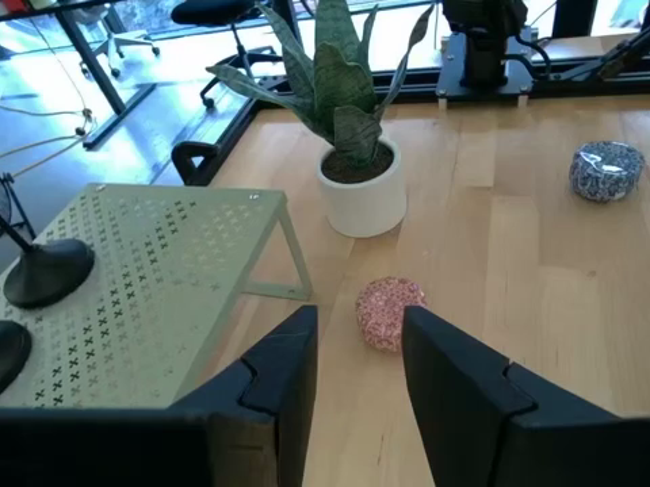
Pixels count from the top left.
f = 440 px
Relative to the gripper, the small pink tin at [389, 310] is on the right.
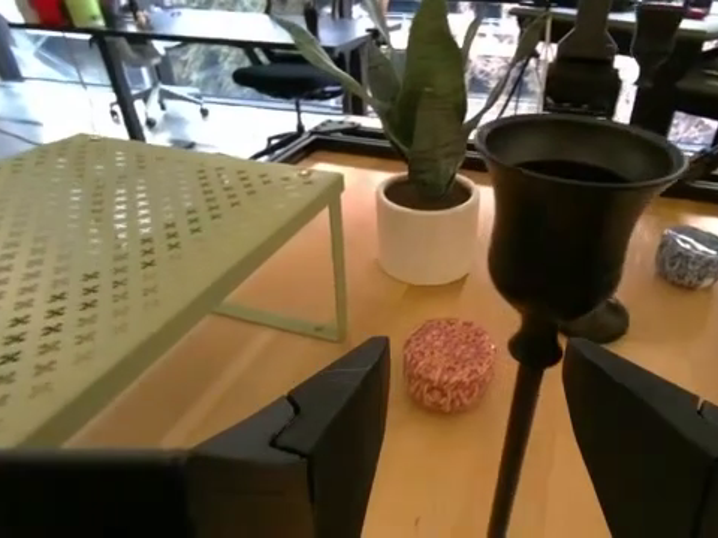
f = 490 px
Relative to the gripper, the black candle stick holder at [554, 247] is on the right.
